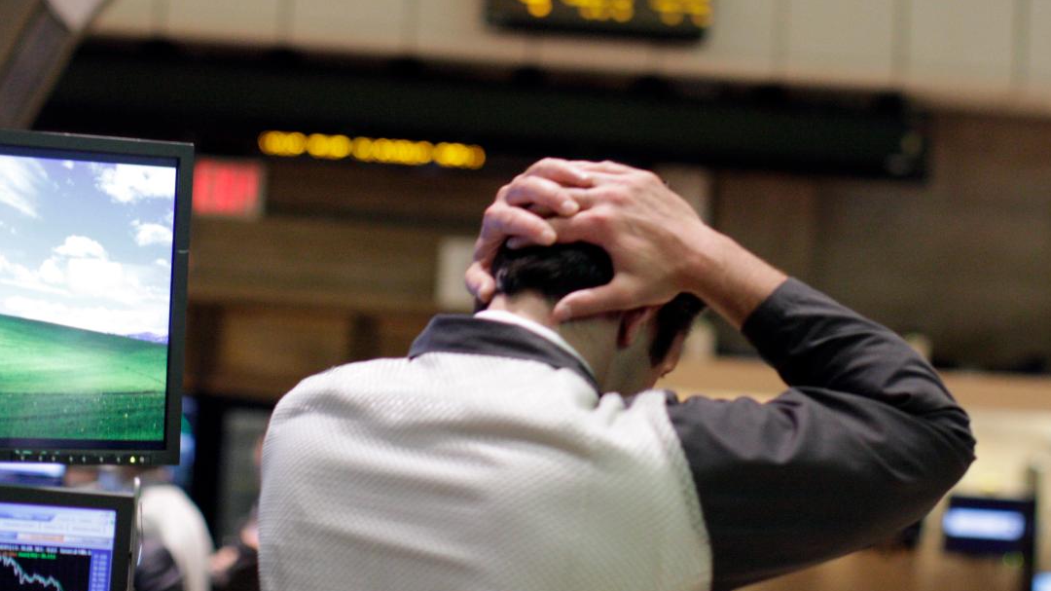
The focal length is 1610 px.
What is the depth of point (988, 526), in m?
6.781
